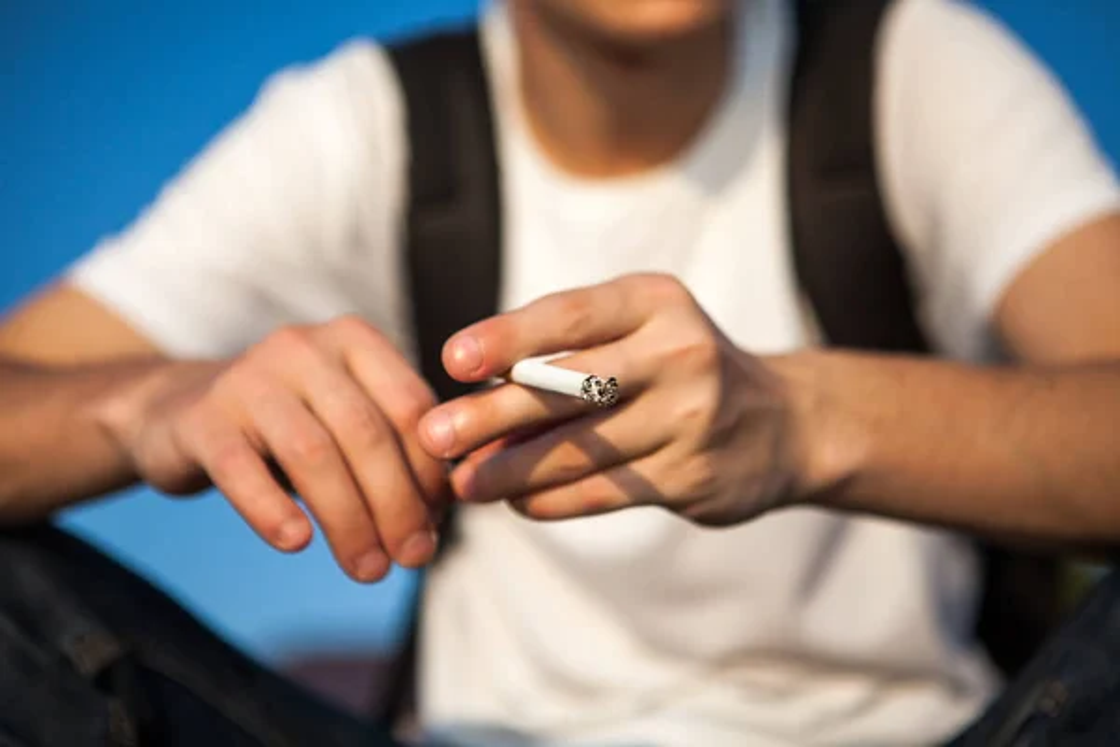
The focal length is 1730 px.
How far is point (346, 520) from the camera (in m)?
0.734
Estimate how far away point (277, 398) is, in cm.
74.6
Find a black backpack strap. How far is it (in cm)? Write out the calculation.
Location: (443, 241)
Edge pixels: (404, 718), (460, 34)
Apparent span = sqrt((460 - 404)**2 + (718 - 34)**2) = 686 px
Actual span ~ 41.7 cm
Depth = focal length * actual span / apparent span = 1730 * 41.7 / 686 = 105.2 cm
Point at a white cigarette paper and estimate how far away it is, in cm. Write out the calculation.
Location: (566, 381)
Edge pixels: (510, 370), (616, 394)
Apparent span = sqrt((616 - 510)**2 + (394 - 370)**2) = 109 px
Actual span ~ 4.2 cm
Depth = focal length * actual span / apparent span = 1730 * 4.2 / 109 = 66.7 cm
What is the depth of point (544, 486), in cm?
73.0
